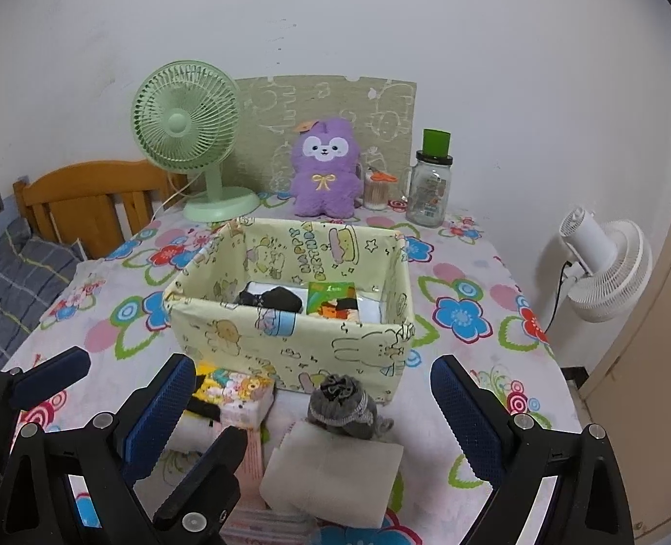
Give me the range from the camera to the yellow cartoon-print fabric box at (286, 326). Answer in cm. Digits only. 19.9
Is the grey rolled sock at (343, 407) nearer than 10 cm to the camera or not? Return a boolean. false
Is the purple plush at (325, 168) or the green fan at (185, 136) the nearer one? green fan
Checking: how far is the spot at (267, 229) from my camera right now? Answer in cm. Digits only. 32.8
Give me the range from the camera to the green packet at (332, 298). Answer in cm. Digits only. 31.3
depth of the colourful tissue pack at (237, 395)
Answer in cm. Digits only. 21.0
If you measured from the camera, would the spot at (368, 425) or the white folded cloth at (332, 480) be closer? white folded cloth at (332, 480)
